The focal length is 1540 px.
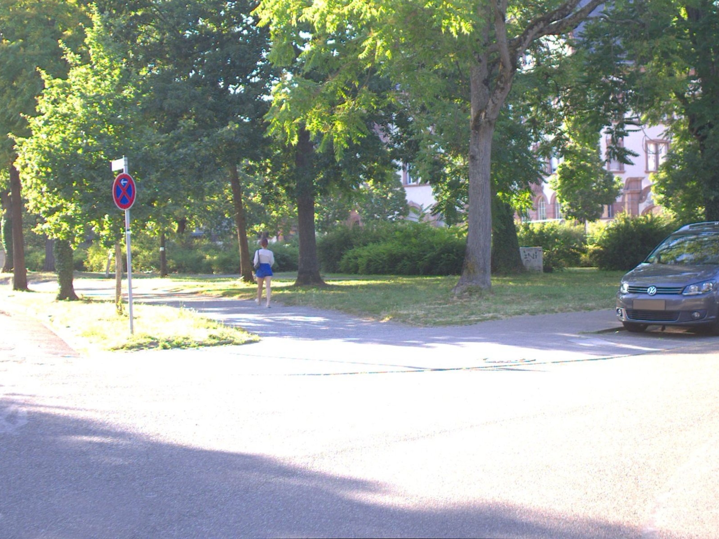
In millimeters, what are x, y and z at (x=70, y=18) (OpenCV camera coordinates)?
(-8013, -6925, 42756)

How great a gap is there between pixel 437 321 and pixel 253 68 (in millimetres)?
17810

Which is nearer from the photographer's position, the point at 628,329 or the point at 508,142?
the point at 628,329

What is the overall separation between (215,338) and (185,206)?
737cm

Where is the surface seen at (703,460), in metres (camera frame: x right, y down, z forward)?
(2.31, 1.27, 10.32)

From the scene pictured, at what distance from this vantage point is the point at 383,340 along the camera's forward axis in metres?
23.3

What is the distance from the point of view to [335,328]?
2641cm

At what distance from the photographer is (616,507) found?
8.54 m

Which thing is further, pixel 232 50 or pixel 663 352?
pixel 232 50

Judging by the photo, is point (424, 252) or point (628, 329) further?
point (424, 252)

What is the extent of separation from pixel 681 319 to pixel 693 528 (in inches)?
597

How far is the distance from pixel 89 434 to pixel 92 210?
19345 millimetres

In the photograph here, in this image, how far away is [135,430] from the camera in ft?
40.8

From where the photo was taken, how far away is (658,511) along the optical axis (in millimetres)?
8404

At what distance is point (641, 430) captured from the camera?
1186 cm

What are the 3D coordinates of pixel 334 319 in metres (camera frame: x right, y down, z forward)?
(-0.48, 0.92, 29.01)

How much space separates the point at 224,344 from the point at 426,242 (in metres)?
35.7

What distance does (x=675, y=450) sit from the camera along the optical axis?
1073cm

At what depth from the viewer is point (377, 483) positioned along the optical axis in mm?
9507

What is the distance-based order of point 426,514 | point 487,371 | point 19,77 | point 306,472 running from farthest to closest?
point 19,77 > point 487,371 > point 306,472 > point 426,514

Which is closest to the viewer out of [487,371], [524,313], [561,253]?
[487,371]

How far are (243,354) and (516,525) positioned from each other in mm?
14562

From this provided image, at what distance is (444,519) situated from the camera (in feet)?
27.3
